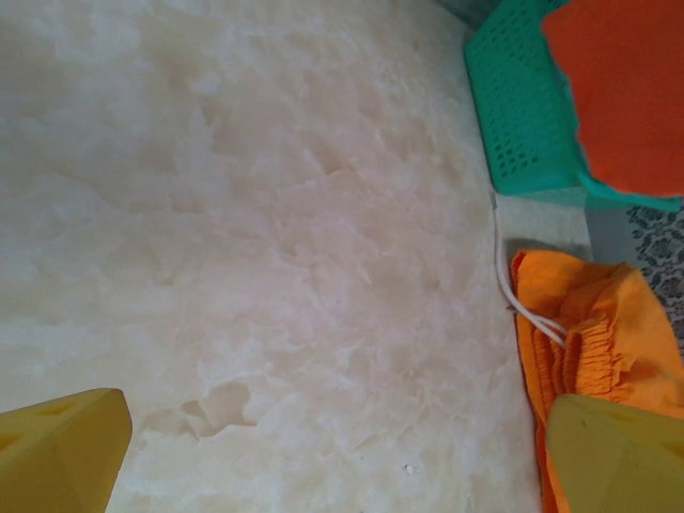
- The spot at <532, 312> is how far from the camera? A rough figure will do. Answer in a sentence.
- Seen from the camera, the spot at <532, 312> lies at a depth of 45 cm.
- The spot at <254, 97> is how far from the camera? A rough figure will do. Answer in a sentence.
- Seen from the camera, the spot at <254, 97> lies at a depth of 30 cm.
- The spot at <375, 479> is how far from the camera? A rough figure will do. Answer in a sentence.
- Seen from the camera, the spot at <375, 479> lies at a depth of 29 cm.
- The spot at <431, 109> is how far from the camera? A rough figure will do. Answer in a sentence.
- Seen from the camera, the spot at <431, 109> lies at a depth of 43 cm.
